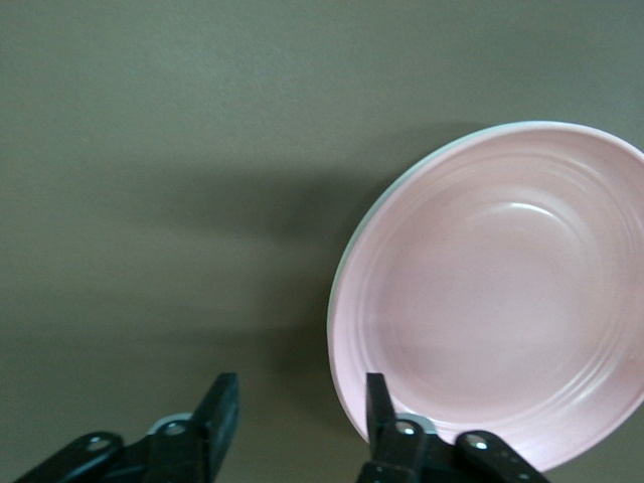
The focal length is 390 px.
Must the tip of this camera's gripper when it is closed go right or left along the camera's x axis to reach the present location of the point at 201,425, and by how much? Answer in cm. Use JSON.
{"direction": "left", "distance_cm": 2.9}

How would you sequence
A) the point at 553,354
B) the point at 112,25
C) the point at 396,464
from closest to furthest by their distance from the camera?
1. the point at 396,464
2. the point at 112,25
3. the point at 553,354

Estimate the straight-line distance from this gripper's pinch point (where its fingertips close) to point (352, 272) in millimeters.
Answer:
62

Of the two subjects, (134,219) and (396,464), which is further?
(134,219)

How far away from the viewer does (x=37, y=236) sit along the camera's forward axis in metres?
0.187

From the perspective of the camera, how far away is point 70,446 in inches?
4.12

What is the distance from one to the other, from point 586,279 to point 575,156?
73 mm

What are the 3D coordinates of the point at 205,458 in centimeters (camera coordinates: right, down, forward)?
(-3.8, 6.8, 12.4)

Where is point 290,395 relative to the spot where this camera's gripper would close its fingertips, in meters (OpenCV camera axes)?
(-0.010, 0.026, 0.064)

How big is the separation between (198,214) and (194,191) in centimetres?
1.2

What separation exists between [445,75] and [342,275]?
0.359 ft

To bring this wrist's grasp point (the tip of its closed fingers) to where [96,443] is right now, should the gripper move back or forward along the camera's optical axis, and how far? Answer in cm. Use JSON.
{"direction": "back", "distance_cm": 5.9}

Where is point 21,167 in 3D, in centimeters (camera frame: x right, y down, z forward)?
(-14.0, -3.6, 17.8)

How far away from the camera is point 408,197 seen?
0.612ft

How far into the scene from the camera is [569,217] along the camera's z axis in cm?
20.9

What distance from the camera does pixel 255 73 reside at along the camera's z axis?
17.9 cm

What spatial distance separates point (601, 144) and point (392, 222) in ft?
0.363

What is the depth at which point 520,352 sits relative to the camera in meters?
0.226

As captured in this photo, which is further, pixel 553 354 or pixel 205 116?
pixel 553 354

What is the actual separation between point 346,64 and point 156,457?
17.1 cm

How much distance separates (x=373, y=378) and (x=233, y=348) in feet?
0.307

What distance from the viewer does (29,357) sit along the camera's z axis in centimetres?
20.3

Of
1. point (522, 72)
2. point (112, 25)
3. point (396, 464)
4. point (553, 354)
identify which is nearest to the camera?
point (396, 464)

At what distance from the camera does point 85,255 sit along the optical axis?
192 millimetres

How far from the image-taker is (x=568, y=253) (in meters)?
0.214

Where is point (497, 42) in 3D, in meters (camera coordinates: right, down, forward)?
(0.084, -0.099, 0.188)

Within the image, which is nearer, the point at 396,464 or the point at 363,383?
the point at 396,464
